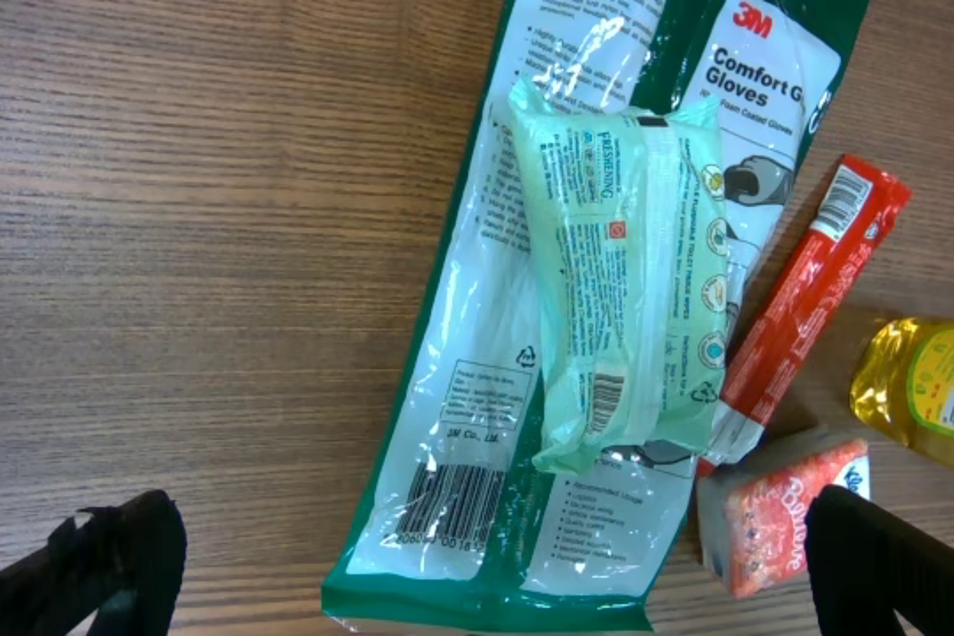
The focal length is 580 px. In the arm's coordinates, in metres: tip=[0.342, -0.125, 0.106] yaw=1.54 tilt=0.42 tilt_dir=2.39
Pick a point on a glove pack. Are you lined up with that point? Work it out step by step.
Glove pack: pixel (456, 407)
Where the gripper would land: (419, 374)
Error right in the image ≈ 0.012 m
Error up in the image ≈ -0.013 m
Image right, in the arm's axes = (cos(yaw), sin(yaw)) = (cos(1.54), sin(1.54)) = (0.031, 1.000)
Image up, in the arm's axes = (-sin(yaw), cos(yaw)) = (-1.000, 0.031)
Move = error right × image right + error up × image up = 0.012 × (0.031, 1.000) + (-0.013) × (-1.000, 0.031) = (0.013, 0.012) m
Goal = tip + move = (0.342, -0.125) + (0.013, 0.012) = (0.355, -0.113) m
Length of the move = √(0.013² + 0.012²) = 0.018 m
Lined up (within 0.02 m)? 0.018 < 0.02, so yes
